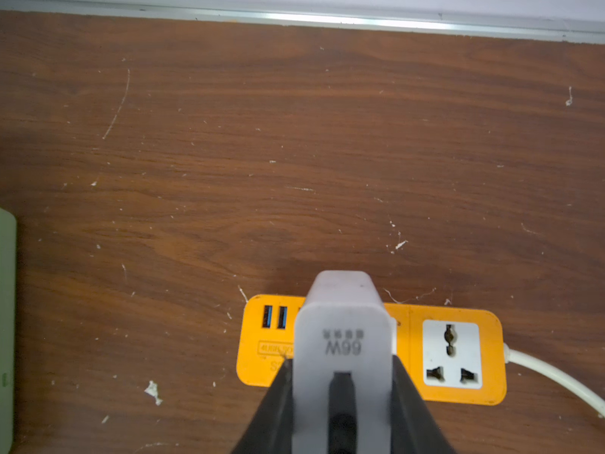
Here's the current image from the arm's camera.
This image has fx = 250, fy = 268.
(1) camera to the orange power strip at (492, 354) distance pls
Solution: Approx. 13.4cm.
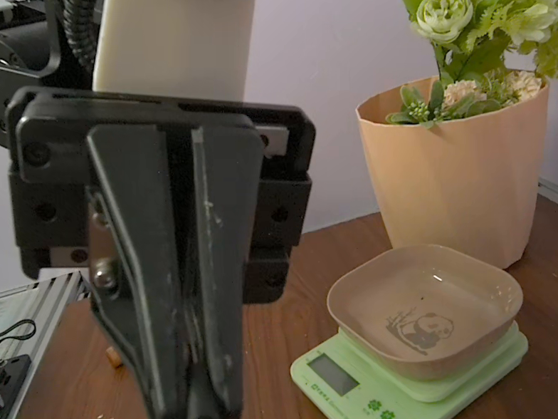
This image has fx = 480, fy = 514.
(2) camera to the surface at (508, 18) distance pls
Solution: Approx. 44.1cm.
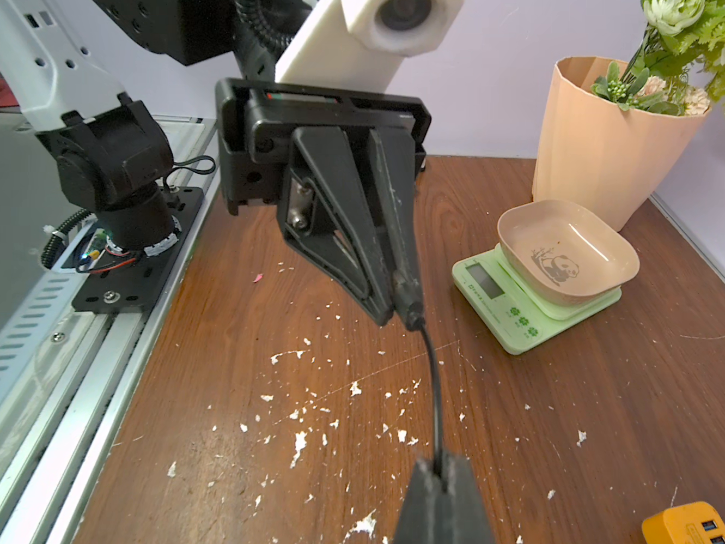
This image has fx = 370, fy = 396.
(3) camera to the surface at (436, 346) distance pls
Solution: Approx. 38.4cm.
